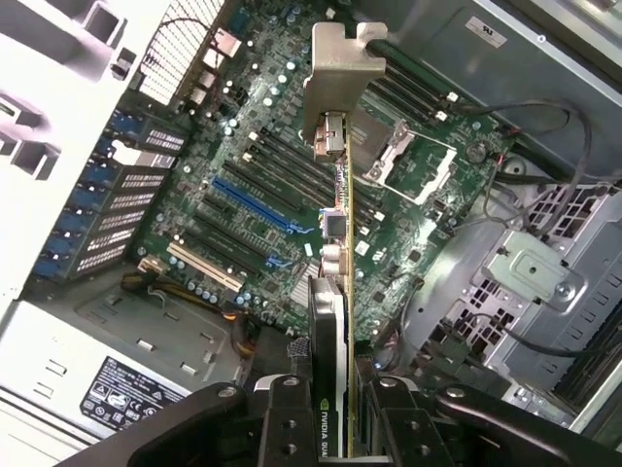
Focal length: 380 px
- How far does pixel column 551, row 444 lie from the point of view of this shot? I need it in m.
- The camera is 0.079 metres from pixel column 551, row 444.
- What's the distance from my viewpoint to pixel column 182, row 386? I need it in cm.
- 27.6 centimetres or so.
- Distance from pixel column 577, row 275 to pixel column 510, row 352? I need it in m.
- 0.090 metres or so.
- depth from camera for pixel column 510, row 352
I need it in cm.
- 34.4 centimetres, roughly.
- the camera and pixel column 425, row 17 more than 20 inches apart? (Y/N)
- N
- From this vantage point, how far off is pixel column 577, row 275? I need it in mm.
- Around 336 millimetres.
